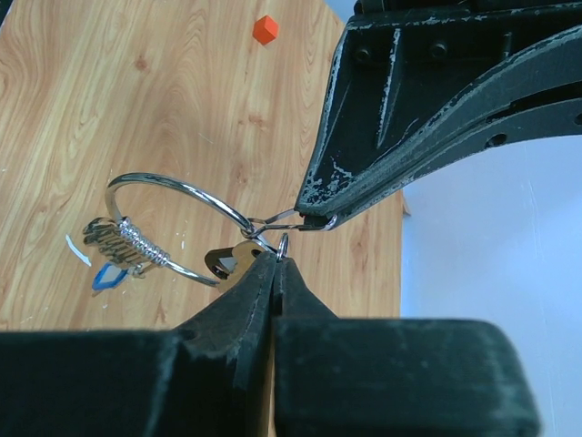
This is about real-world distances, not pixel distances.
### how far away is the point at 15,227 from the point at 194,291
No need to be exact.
I get 18 centimetres.

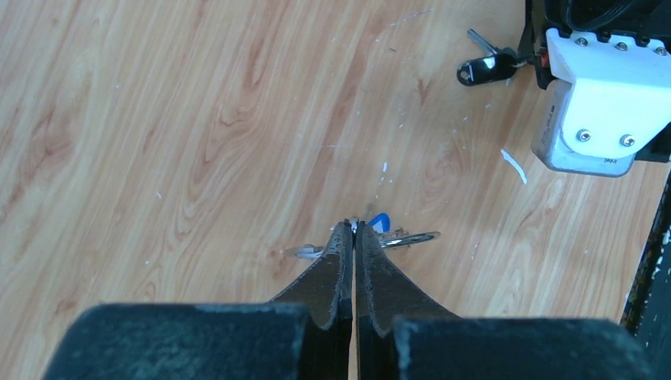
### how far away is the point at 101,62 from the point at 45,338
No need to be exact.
I get 28 centimetres.

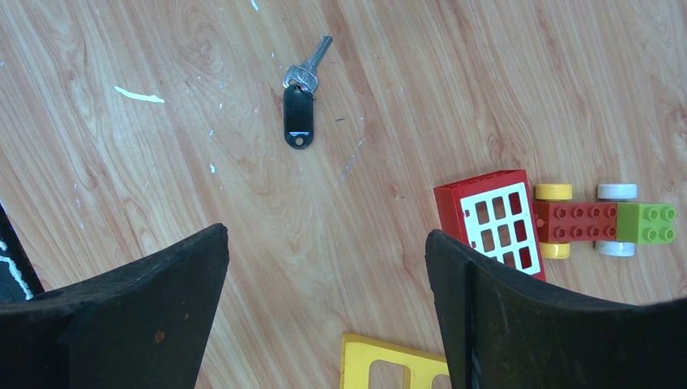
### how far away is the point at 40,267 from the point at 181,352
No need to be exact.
I get 21 centimetres.

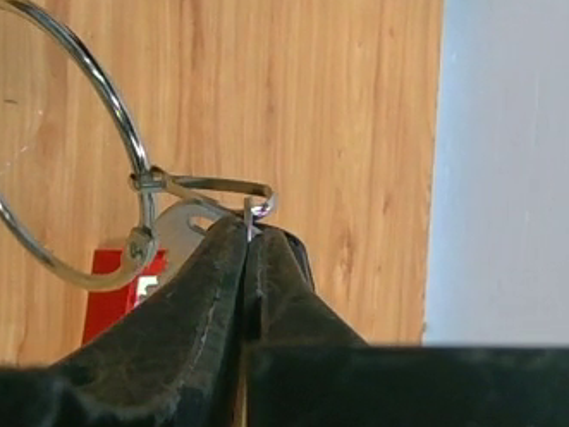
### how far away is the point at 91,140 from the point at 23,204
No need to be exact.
I get 5 centimetres.

